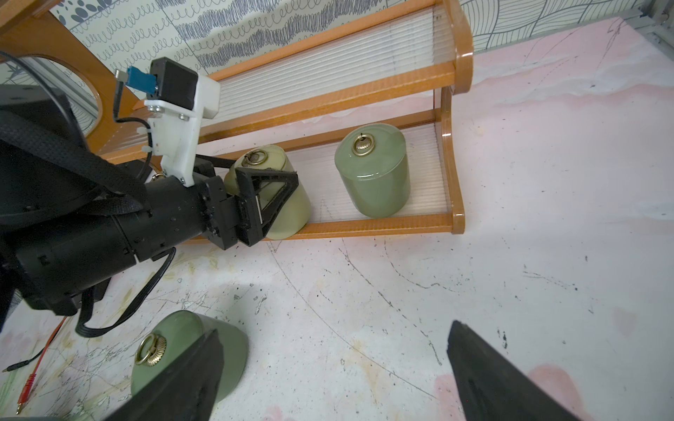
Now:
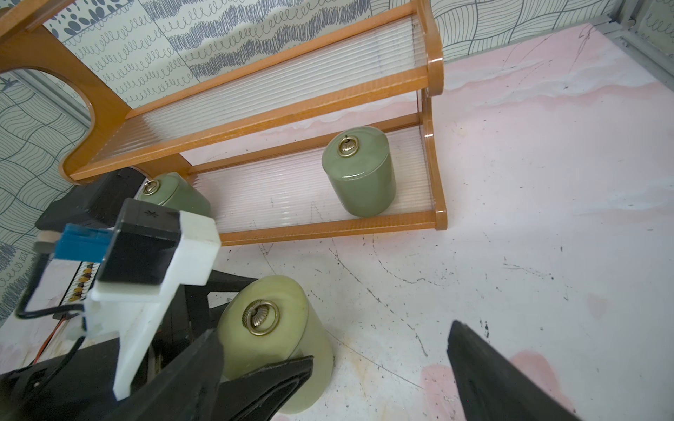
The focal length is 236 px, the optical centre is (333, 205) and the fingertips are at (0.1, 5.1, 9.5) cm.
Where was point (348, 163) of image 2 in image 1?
[362, 162]
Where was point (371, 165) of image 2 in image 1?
[387, 165]
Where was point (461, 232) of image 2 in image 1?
[478, 236]
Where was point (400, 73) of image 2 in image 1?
[424, 69]
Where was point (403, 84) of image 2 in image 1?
[428, 80]
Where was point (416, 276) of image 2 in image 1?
[430, 281]
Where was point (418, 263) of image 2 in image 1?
[432, 267]
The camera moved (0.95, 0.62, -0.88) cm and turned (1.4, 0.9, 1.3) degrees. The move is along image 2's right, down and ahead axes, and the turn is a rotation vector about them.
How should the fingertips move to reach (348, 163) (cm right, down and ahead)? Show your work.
In image 1: (362, 162)
Lens distortion: small
With the camera's turn undone = (362, 162) rotated by (-1.4, -0.9, -1.3) degrees = (357, 167)
Shift in x = 357 - 348 = 9 px, too small to triangulate
Depth by eye ≈ 24.2 cm
Right of the camera ≈ 1.5 cm
Down from the camera ≈ -4.0 cm
Offset = (right, down, depth) - fingertips = (1.5, -4.0, 24.2) - (0.1, 5.1, 9.5) = (1.4, -9.1, 14.7) cm
If I closed now, would that point be between the fingertips? no
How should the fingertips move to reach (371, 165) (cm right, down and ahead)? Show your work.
In image 1: (387, 165)
Lens distortion: small
With the camera's turn undone = (387, 165) rotated by (-1.4, -0.9, -1.3) degrees = (382, 170)
Shift in x = 382 - 371 = 11 px
Pixels from centre = 382 - 333 = 49 px
Depth = (focal length × move right - pixels from centre × move ahead) / shift = (236 × 0.95 - 49 × (-0.88)) / 11 = (224.2 - (-43.12)) / 11 = 267.32 / 11 = 24.3 cm
Right of the camera ≈ 4.0 cm
Down from the camera ≈ -3.8 cm
Offset = (right, down, depth) - fingertips = (4.0, -3.8, 24.3) - (0.1, 5.1, 9.5) = (3.9, -8.9, 14.8) cm
If I closed now, would that point be between the fingertips? no
